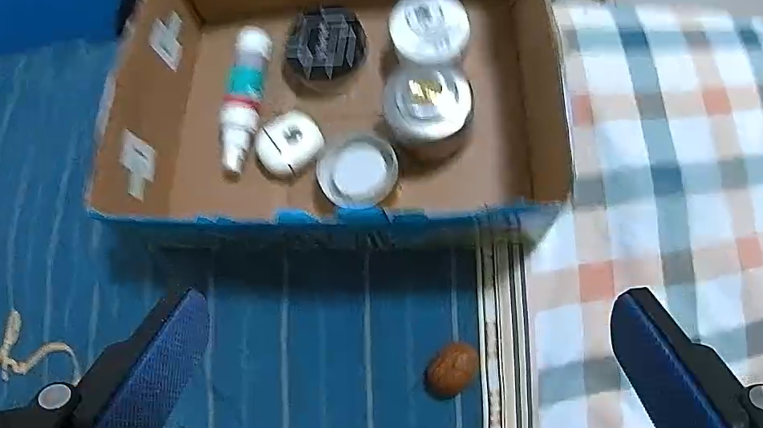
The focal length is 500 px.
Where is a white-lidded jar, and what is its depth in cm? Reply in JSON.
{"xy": [428, 23], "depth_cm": 41.1}
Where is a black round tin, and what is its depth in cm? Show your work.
Pixel: (326, 47)
Edges: (286, 57), (363, 32)
Span in the image = sqrt((363 - 286)**2 + (57 - 32)**2) = 81 px
Real span ~ 7.4 cm
Depth = focal length * real span / span in the image = 500 * 7.4 / 81 = 45.7 cm
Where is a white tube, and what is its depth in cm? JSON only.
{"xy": [244, 99], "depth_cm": 41.5}
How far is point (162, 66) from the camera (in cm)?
41.5
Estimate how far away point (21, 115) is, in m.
0.46
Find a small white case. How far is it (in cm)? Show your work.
Pixel: (290, 143)
Edges: (261, 166), (314, 122)
Span in the image = sqrt((314 - 261)**2 + (166 - 122)**2) = 69 px
Real span ~ 5.8 cm
Depth = focal length * real span / span in the image = 500 * 5.8 / 69 = 42.0 cm
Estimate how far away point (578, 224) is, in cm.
37.5
